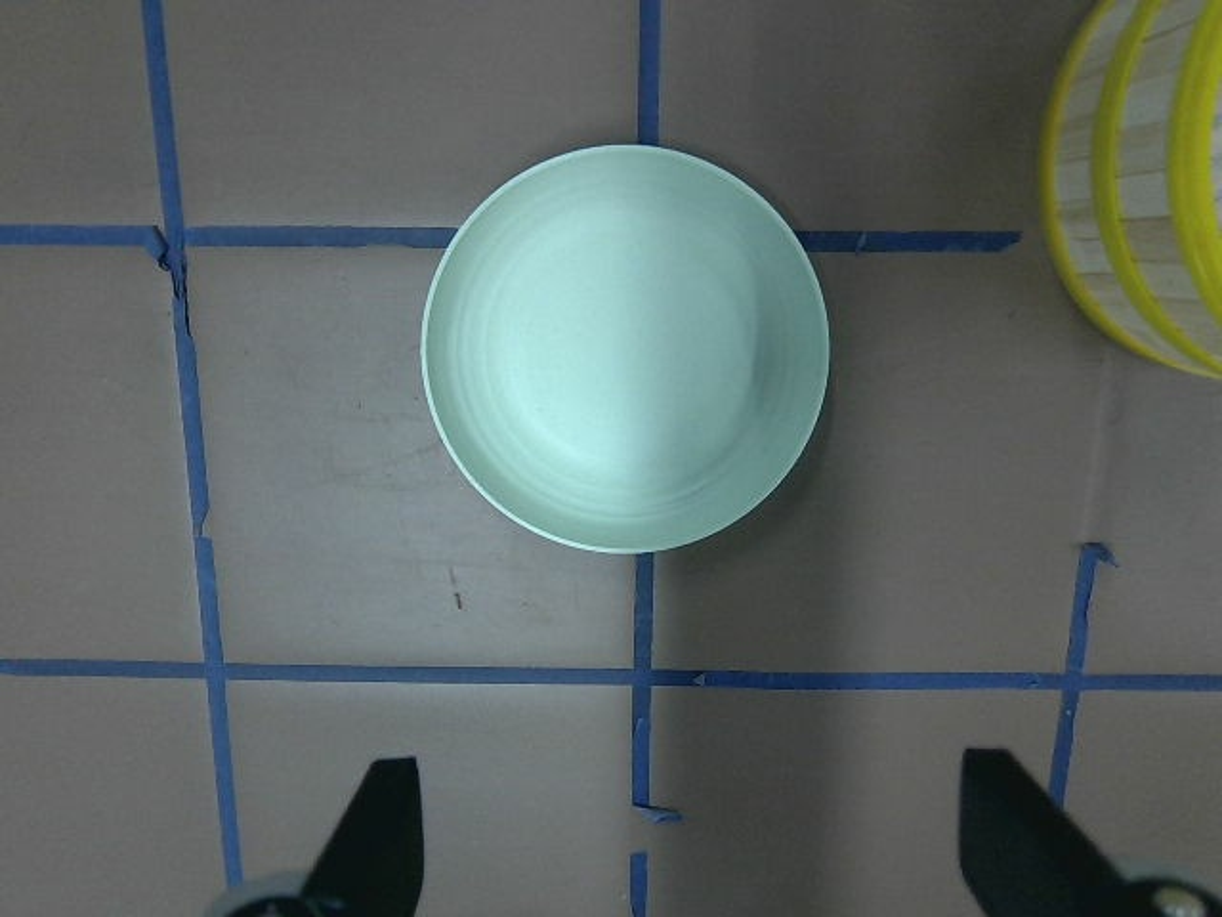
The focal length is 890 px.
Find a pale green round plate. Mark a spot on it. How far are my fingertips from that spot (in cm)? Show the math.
Where the fingertips would meet: at (684, 779), depth ≈ 16.0 cm
Pale green round plate: at (625, 335), depth ≈ 45.3 cm
Forward = object depth - fingertip depth = 45.3 - 16.0 = 29.3 cm
Right of the fingertips ≈ -0.8 cm
Down from the fingertips ≈ -12.2 cm
Straight-line distance = √(forward² + right² + down²) = √(29.3² + (-0.8)² + (-12.2)²) = 31.7 cm
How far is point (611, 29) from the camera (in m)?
0.42
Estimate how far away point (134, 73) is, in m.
0.43
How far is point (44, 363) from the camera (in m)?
0.47
